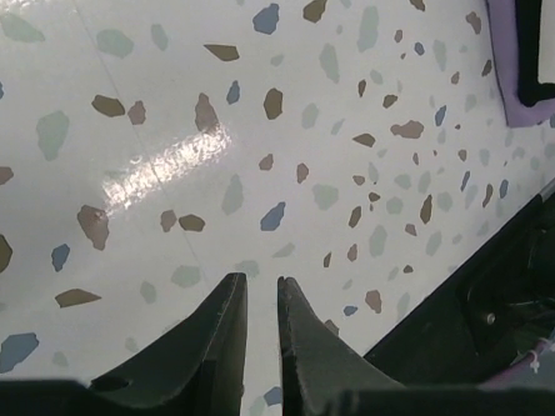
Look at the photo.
Prompt: Looking at this photo, would you say the spot at column 224, row 134 is nearer to the camera than the spot at column 430, row 91?
Response: Yes.

Prompt: Tell me the distance from the camera to the spot at column 231, row 189. [millimeters] Number only.
Response: 249

Prompt: From the spot at column 123, row 139, how far is the spot at column 430, row 91 (millimeters)? Number only.
Response: 207

Prompt: What's the camera's distance to the spot at column 523, row 103 (millimeters)? Number only.
Response: 359

Prompt: Tell me the distance from the camera to the spot at column 279, row 104. [millimeters] Number only.
Response: 257

Prompt: i need the depth for the spot at column 400, row 240
[millimeters] Number only.
Response: 329

Prompt: How far is the spot at column 123, row 139 from me, looking through this camera (millimeters)? Number only.
Response: 214

Prompt: how far between the spot at column 400, row 240 and the spot at column 279, row 104
[millimeters] Number only.
Response: 133

